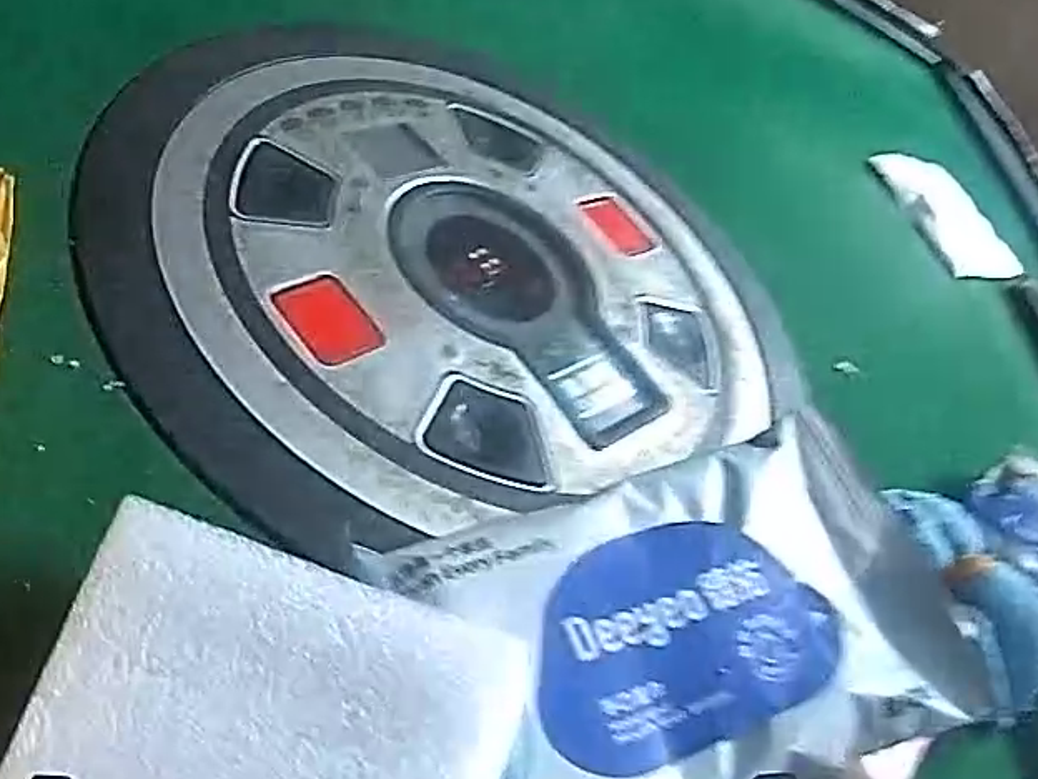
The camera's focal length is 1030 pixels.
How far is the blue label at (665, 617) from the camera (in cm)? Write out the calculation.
True span ~ 4.6 cm
Endpoints: (629, 534), (720, 743)
Span in pixels = sqrt((720 - 629)**2 + (743 - 534)**2) = 228 px
Depth = focal length * true span / span in pixels = 1030 * 4.6 / 228 = 20.8 cm
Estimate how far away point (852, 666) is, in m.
0.198
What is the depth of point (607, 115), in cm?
35.9
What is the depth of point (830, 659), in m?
0.198
